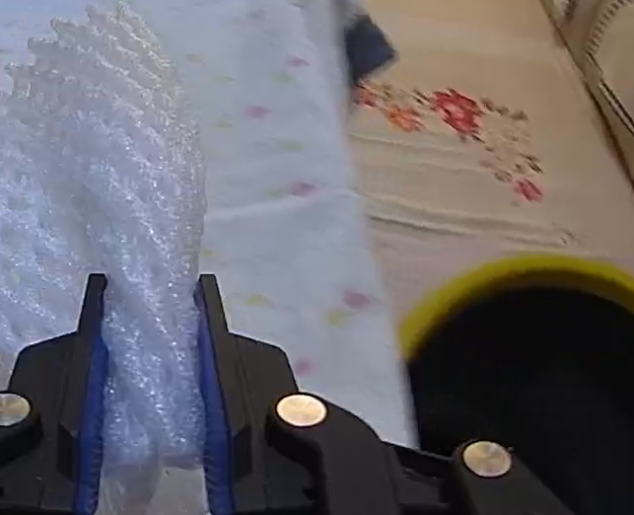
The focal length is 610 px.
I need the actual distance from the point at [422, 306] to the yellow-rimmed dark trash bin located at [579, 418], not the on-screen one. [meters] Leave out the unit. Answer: 0.163
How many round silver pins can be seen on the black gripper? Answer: There are three round silver pins in view.
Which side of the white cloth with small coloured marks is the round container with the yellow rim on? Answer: To the right of the cloth
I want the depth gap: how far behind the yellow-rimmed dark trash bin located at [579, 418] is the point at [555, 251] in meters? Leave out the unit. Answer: 0.613
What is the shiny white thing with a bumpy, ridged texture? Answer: It looks like a piece of white foam netting used for packaging.
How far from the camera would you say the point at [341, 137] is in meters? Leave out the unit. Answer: 0.294
